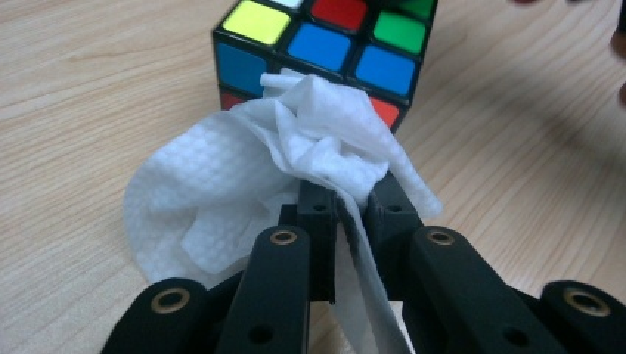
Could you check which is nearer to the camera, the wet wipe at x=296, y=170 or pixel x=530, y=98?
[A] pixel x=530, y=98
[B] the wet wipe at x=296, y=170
[B]
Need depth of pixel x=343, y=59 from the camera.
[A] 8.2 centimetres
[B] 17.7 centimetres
[A]
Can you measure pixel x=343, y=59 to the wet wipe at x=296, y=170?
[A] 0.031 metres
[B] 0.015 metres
[A]
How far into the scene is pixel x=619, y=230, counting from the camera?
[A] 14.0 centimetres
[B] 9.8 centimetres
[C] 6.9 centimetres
[A]
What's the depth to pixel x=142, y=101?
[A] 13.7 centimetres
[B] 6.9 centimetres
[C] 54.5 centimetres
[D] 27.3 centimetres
[A]
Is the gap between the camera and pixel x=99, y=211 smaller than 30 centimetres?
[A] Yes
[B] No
[A]
